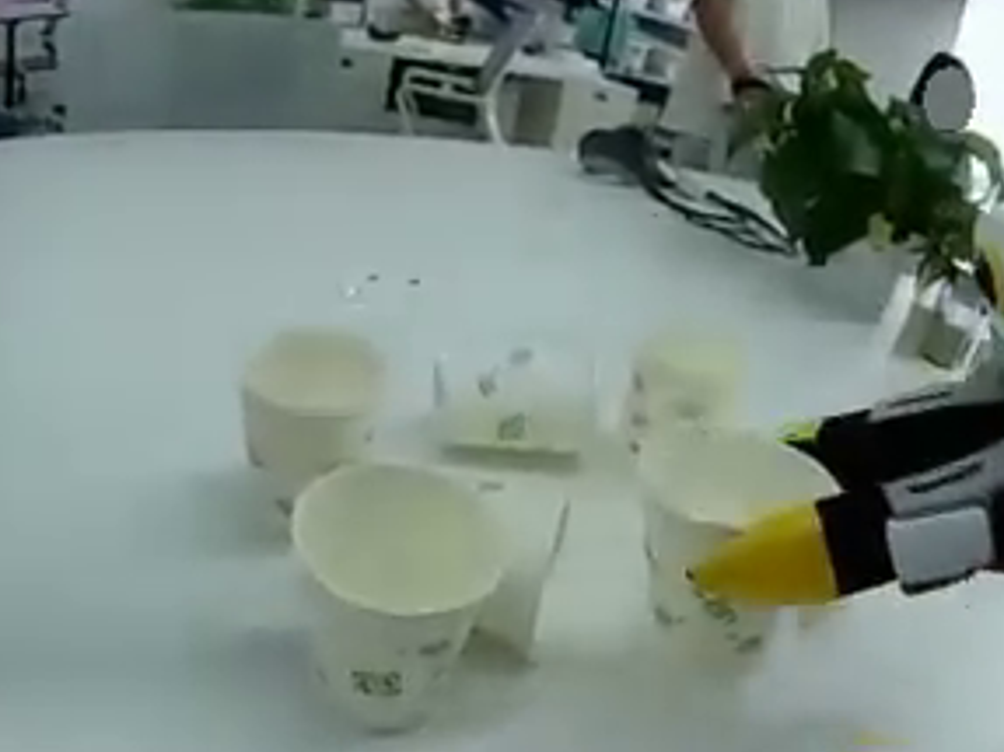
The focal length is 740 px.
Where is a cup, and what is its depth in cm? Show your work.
Pixel: (397, 543)
Opposite edges: (316, 608), (502, 576)
Span in the image = sqrt((502 - 316)**2 + (608 - 576)**2) = 189 px
Real span ~ 6.1 cm
Distance = focal length * real span / span in the image = 740 * 6.1 / 189 = 23.9 cm
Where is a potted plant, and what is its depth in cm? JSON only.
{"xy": [862, 173], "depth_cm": 70.3}
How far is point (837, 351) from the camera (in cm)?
72.0
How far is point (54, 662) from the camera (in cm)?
25.6
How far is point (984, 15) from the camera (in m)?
4.065
